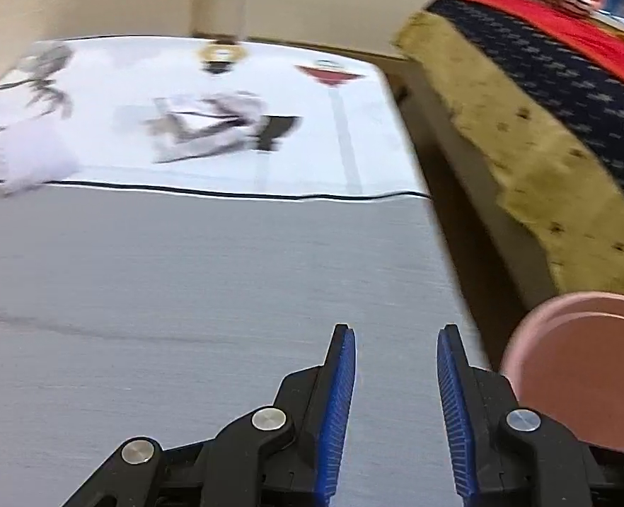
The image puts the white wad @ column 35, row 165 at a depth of 286 mm.
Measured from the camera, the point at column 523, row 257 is 539 mm away.
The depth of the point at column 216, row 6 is 1344 mm.
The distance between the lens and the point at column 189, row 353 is 199 mm.
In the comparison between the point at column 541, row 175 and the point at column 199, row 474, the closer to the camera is the point at column 199, row 474.
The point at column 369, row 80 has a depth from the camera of 489 mm.
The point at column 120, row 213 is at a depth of 266 mm.
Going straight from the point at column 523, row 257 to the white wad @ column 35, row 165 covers 567 mm.
